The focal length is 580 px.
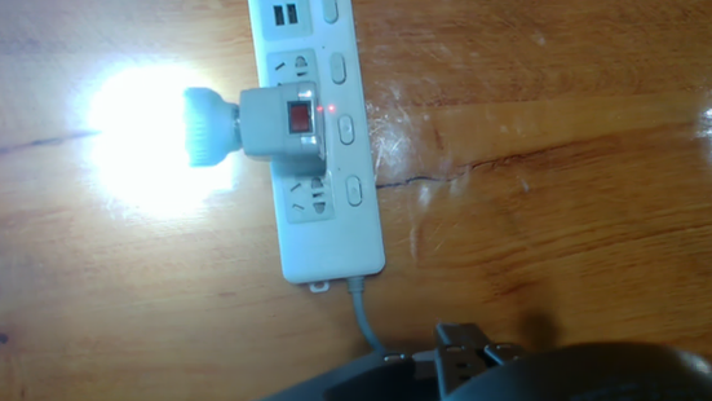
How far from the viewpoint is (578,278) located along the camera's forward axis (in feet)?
1.384

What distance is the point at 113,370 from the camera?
0.421 m

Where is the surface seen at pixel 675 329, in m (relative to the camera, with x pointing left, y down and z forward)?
(-0.229, 0.092, 0.419)

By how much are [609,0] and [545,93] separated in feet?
0.275

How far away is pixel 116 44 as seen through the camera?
435 mm

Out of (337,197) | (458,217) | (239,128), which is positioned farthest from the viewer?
(458,217)

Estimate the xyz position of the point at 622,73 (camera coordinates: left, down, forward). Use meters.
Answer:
(-0.195, -0.093, 0.430)

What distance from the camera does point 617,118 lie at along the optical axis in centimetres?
42.8

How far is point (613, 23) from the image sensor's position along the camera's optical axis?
0.432 m

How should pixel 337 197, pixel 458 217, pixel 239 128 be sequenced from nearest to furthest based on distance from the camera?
pixel 239 128 → pixel 337 197 → pixel 458 217

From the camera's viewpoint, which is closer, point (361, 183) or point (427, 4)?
point (361, 183)

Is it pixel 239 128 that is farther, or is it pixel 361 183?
pixel 361 183

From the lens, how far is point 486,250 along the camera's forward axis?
0.424m

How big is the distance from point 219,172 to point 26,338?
0.596 feet

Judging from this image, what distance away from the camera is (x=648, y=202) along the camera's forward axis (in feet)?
1.393

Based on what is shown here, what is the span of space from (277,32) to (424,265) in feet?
0.636

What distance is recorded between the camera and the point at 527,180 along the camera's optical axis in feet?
1.399

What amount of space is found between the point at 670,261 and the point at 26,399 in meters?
0.473

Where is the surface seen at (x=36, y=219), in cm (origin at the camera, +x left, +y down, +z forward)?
(23.2, 1.4, 42.8)

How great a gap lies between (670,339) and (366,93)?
28.1 cm

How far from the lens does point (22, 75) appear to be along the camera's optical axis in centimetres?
43.4

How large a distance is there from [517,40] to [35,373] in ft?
1.394

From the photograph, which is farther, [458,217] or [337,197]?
[458,217]
